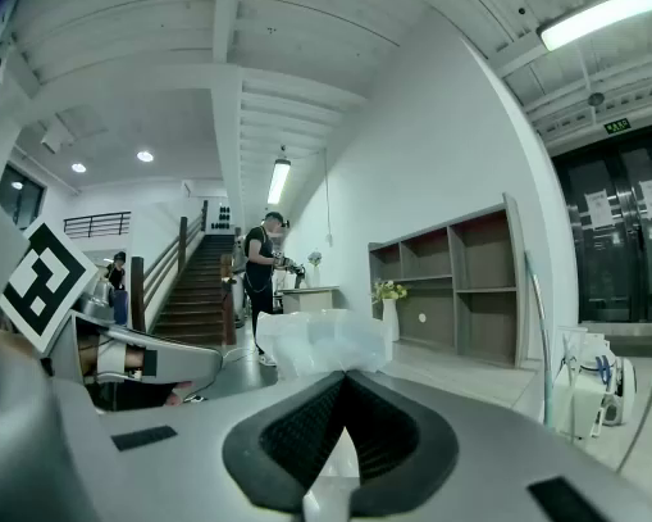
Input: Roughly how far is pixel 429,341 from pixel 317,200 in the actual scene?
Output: 236cm.
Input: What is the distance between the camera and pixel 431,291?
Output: 92cm.
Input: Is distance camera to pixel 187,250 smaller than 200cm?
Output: Nope.
